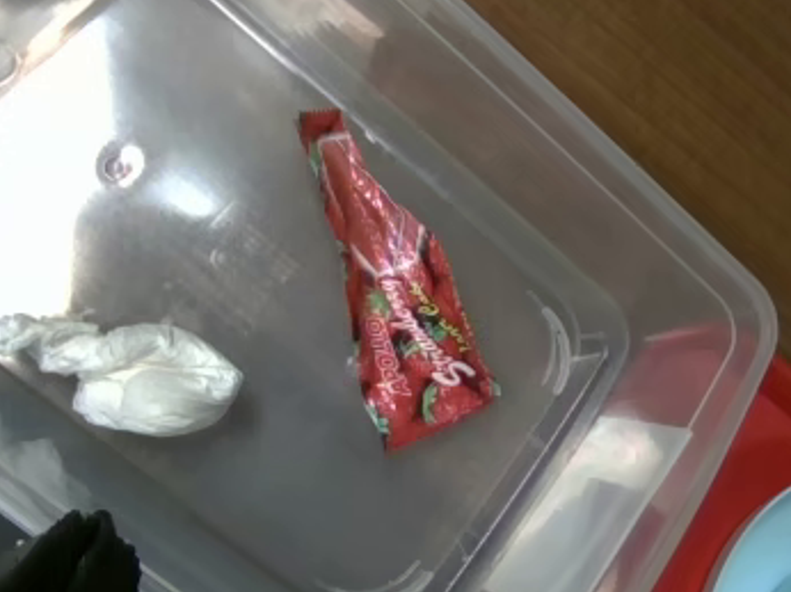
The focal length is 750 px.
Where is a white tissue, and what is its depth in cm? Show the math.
Location: (156, 380)
Opposite edges: (106, 425), (112, 329)
Size in the image = √((112 - 106)² + (425 - 329)²) = 96 px
Physical size ≈ 3.2 cm
Distance from the camera = focal length · physical size / size in the image = 750 · 3.2 / 96 = 25.0 cm
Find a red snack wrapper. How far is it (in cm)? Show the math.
Location: (426, 378)
Opposite edges: (318, 112), (443, 426)
Size in the image = √((443 - 318)² + (426 - 112)²) = 338 px
Physical size ≈ 13.5 cm
Distance from the camera = focal length · physical size / size in the image = 750 · 13.5 / 338 = 30.0 cm
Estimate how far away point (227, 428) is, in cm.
28.1
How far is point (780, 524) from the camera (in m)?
0.345
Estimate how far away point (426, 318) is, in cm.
29.8
